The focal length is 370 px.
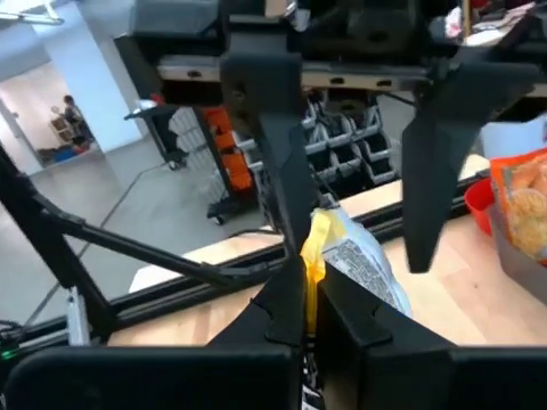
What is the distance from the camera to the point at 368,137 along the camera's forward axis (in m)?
2.24

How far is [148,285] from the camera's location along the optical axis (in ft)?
2.27

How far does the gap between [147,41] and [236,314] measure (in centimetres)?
48.2

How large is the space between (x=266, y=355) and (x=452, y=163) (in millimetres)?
128

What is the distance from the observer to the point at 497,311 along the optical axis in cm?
41.4

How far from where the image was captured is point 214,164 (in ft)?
8.93

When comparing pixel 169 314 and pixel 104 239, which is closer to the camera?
pixel 104 239

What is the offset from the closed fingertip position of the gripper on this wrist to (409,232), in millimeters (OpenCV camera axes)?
(44, -8, 35)

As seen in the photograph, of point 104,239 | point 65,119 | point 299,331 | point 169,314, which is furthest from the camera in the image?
point 65,119

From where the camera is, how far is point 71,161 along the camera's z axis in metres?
5.11

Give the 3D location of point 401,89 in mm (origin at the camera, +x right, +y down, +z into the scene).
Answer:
(54, -49, 155)

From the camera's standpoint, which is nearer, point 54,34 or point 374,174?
point 374,174

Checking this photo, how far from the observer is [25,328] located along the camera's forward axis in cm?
67.8

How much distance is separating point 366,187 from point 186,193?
1915 mm

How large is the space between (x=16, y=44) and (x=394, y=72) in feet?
18.38

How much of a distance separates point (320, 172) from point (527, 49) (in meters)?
2.15

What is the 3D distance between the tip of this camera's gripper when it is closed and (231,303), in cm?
50.1

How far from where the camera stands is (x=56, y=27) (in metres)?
4.46

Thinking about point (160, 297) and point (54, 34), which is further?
point (54, 34)

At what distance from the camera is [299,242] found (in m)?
0.14

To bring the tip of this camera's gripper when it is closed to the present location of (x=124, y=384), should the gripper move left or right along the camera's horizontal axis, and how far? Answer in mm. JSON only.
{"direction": "left", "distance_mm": 23}

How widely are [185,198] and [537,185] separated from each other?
3.25 meters

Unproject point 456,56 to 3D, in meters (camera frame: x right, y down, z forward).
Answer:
(0.072, -0.058, 0.145)

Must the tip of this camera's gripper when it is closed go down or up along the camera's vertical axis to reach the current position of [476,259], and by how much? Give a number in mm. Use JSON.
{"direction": "down", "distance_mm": 53}

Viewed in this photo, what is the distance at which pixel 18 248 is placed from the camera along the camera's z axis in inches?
145.27

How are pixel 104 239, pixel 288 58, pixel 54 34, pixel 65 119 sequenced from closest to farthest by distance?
pixel 288 58 < pixel 104 239 < pixel 54 34 < pixel 65 119

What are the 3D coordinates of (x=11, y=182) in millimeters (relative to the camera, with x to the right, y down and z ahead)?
(-361, -31, 498)
